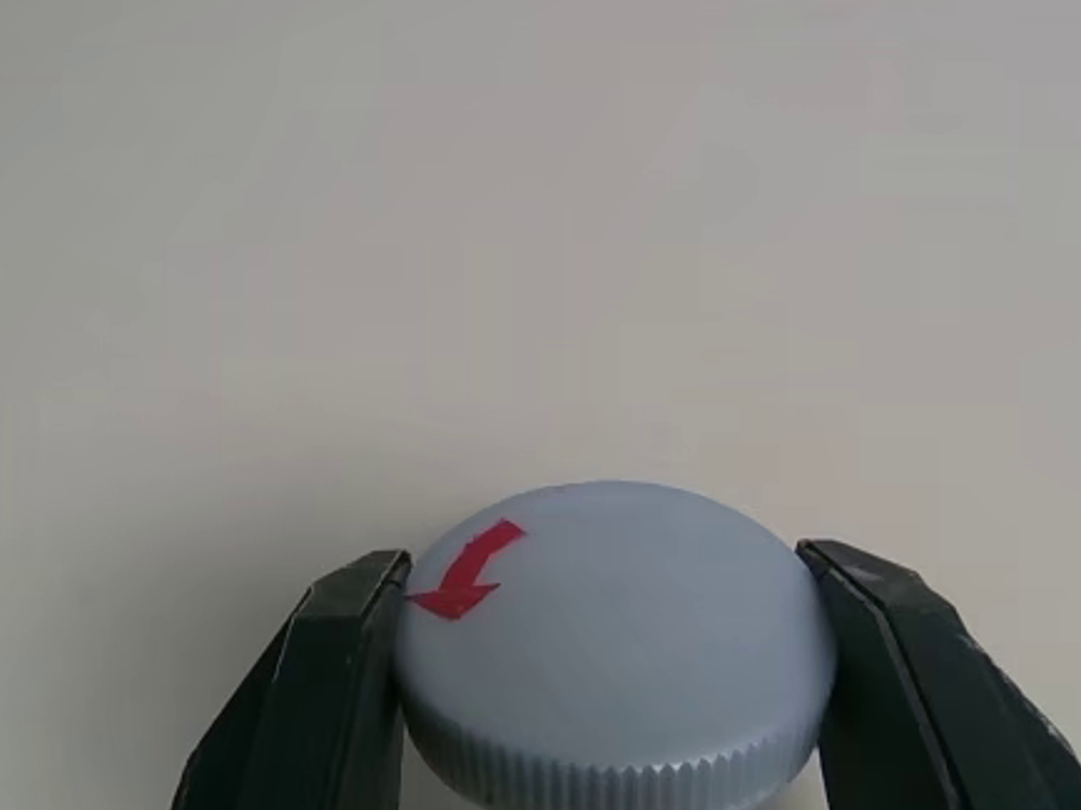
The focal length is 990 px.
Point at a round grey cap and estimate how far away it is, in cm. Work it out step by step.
Location: (611, 646)
Edge pixels: (397, 660), (835, 660)
Size in pixels = 835 - 397 = 438 px
Real size: about 4.7 cm
Depth = focal length * real size / size in pixels = 990 * 4.7 / 438 = 10.6 cm
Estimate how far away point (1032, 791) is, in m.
0.08
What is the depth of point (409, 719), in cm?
10.5
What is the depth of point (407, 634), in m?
0.11
